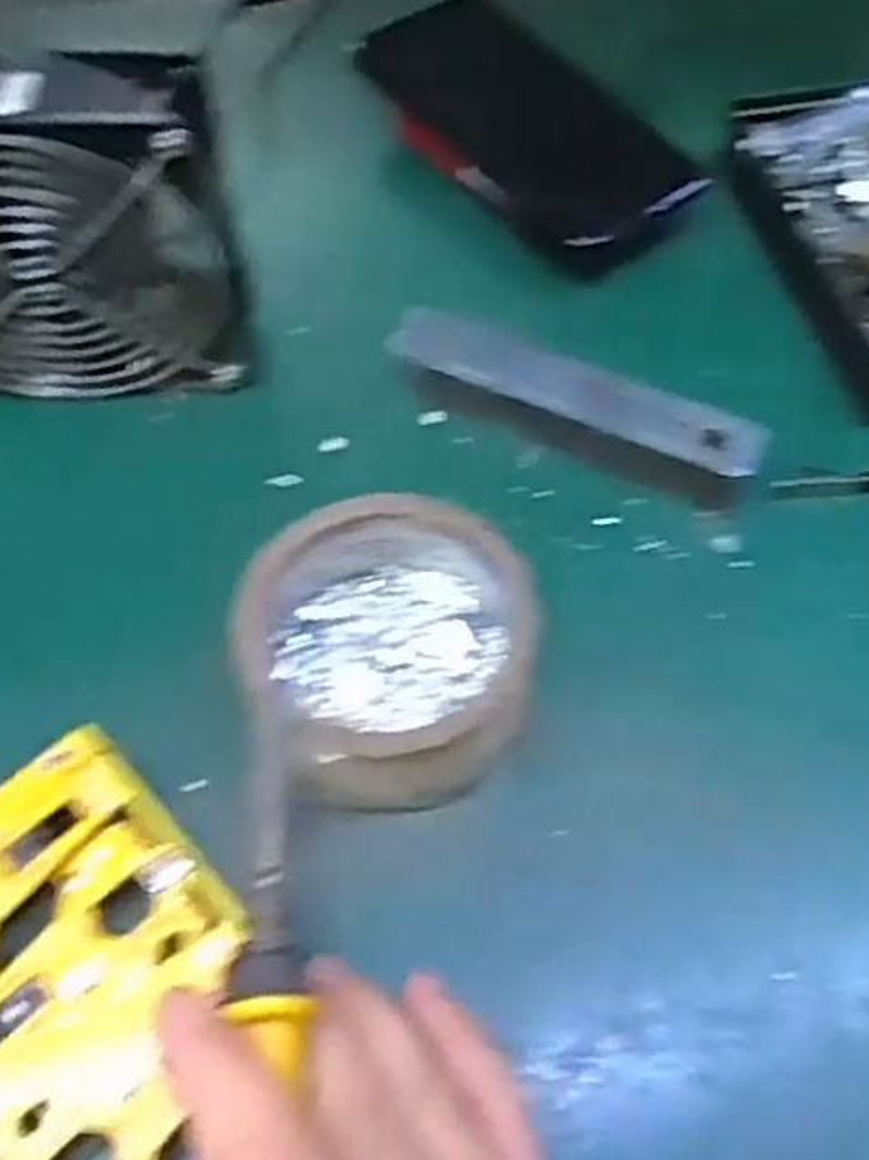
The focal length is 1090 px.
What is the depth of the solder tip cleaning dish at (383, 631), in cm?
32.9
